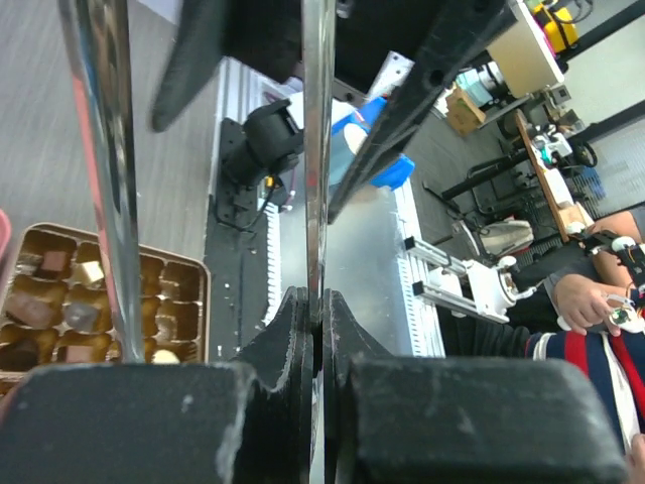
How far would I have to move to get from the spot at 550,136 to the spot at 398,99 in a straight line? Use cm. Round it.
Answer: I'd say 341 centimeters.
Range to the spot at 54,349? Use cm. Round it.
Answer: 35 centimeters.
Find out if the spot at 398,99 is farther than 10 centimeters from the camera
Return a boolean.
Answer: true
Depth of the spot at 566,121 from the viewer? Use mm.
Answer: Roughly 4157 millimeters.
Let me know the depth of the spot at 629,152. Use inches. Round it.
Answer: 151 inches, roughly.
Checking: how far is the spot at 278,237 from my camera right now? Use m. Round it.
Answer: The spot at 278,237 sits about 0.64 meters away.
